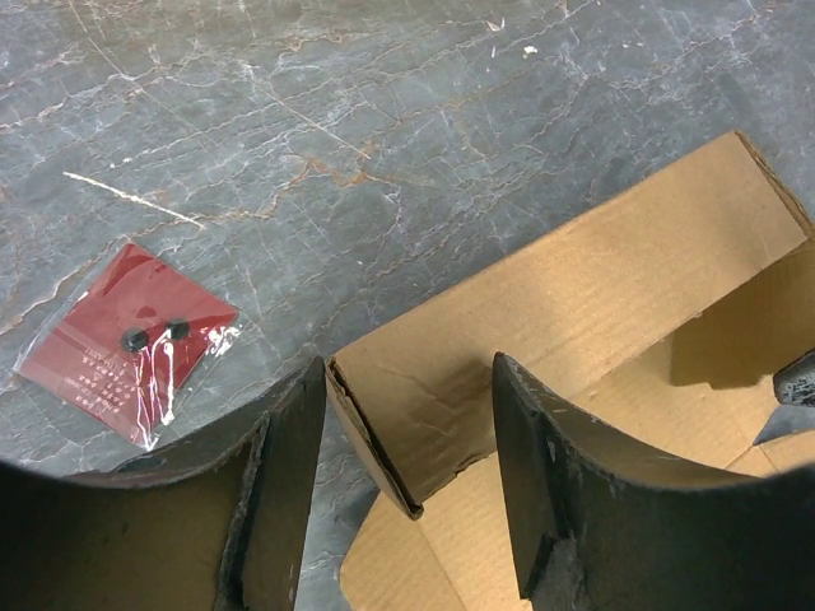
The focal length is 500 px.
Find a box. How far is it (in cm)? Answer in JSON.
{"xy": [657, 311], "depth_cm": 16.8}
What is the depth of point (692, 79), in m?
0.309
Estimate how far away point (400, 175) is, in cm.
26.0
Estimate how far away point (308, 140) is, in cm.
25.6
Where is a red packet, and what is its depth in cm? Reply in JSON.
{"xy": [120, 355], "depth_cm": 21.5}
